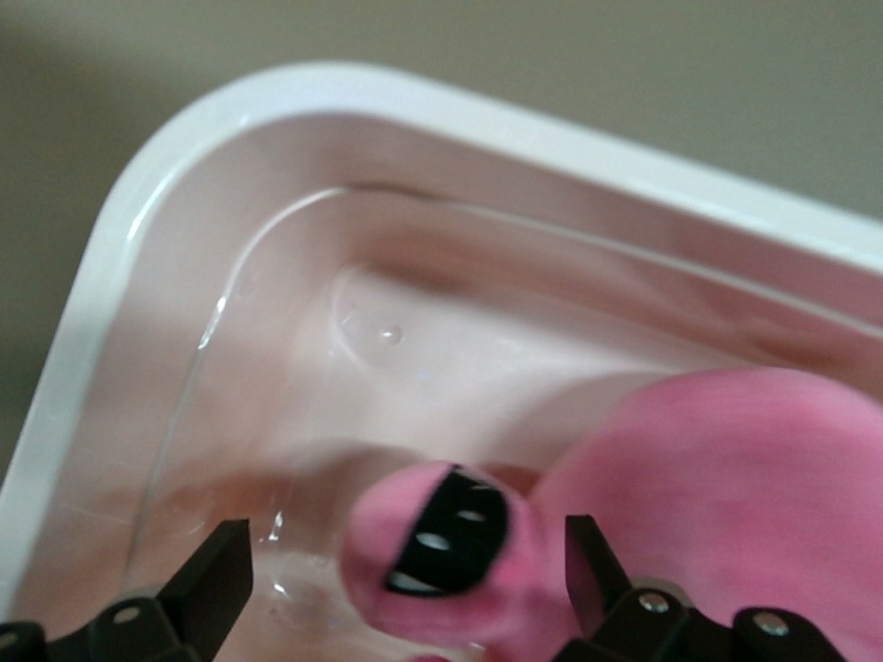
* **the pink toy L/R:** right
* **the pink toy offset above or below gripper aim (wrist camera):** 0.2cm up
* **the pink toy distance along gripper axis:** 2.7cm
